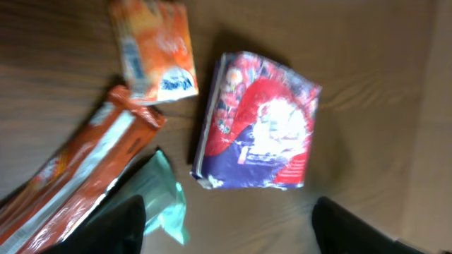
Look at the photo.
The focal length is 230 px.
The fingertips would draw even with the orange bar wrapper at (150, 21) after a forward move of 10.5 centimeters.
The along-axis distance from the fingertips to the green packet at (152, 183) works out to 7.7 centimeters.
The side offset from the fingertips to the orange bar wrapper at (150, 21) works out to 5.4 centimeters to the left.
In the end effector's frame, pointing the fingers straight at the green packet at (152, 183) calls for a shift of 6.1 centimeters to the left and 5.2 centimeters down.
